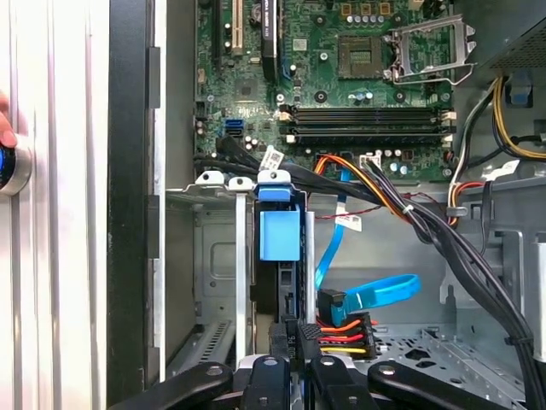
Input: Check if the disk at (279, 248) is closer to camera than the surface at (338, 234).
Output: yes
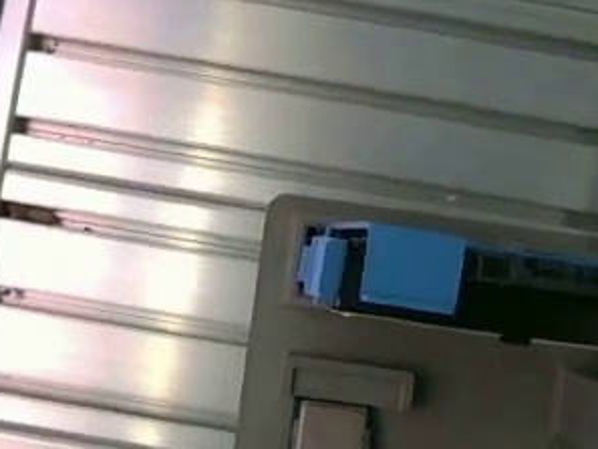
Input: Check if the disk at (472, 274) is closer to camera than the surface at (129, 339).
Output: yes
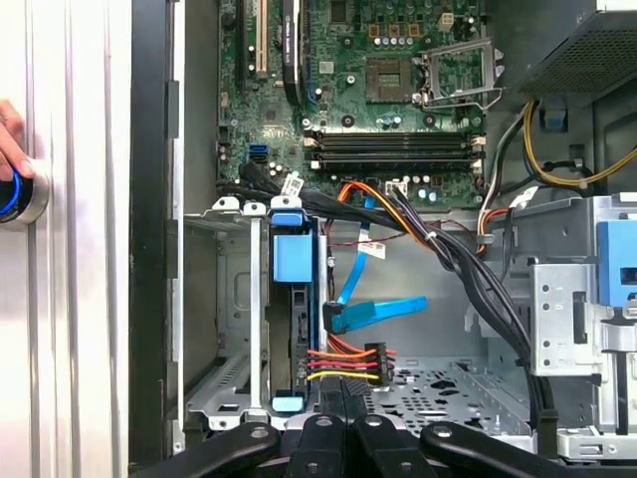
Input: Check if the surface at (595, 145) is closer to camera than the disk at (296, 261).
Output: no
